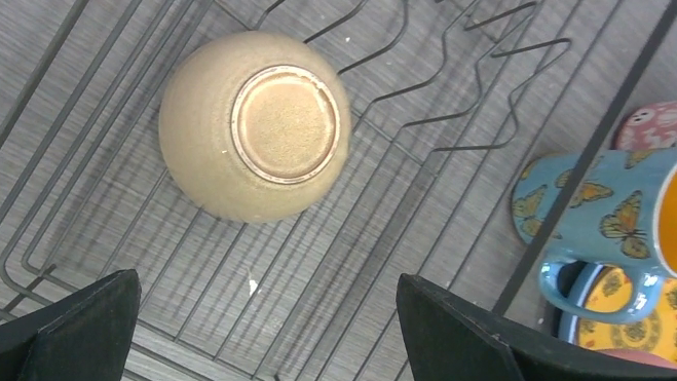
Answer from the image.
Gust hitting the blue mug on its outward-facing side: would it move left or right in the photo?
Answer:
left
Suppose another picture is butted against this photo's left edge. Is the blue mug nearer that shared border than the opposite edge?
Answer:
no
